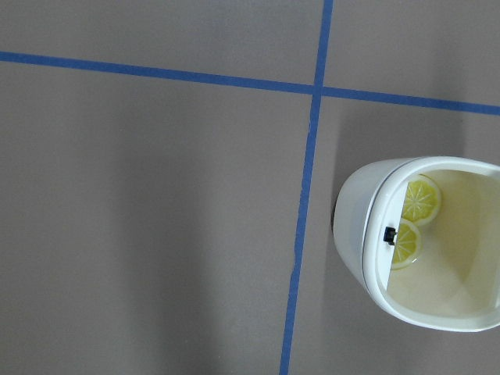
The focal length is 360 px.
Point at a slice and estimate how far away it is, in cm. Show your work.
Position in the image: (407, 249)
Endpoints: (404, 266), (412, 222)
Size in pixels = sqrt((412 - 404)^2 + (266 - 222)^2) = 45 px
Real size ≈ 5.0 cm
Distance from the camera = focal length * real size / size in pixels = 360 * 5.0 / 45 = 40.0 cm
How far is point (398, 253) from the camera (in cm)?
40.1
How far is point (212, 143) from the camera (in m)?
0.398
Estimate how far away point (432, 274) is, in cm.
37.8
